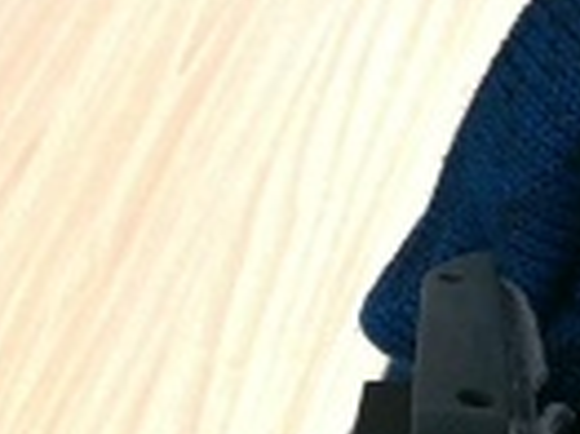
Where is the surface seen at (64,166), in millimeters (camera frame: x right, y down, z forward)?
(-76, -17, 358)

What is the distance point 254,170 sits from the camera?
29.8 cm

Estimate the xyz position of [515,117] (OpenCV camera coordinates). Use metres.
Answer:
(0.028, -0.012, 0.115)

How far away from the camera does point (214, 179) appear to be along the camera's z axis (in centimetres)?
30.7

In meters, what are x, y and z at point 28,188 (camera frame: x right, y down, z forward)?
(-0.089, -0.009, 0.365)

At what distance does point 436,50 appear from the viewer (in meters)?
0.274

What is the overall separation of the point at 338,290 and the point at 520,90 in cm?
14.8

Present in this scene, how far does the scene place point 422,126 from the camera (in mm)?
265

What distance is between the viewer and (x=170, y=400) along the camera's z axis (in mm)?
277

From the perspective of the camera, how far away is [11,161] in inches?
14.92

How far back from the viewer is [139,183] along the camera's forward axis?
0.329 m

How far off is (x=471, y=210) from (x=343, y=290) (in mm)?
136

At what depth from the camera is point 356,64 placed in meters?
0.291

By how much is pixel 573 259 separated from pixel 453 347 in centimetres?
3.6

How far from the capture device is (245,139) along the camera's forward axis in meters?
0.306

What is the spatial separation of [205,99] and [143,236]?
5.0 cm
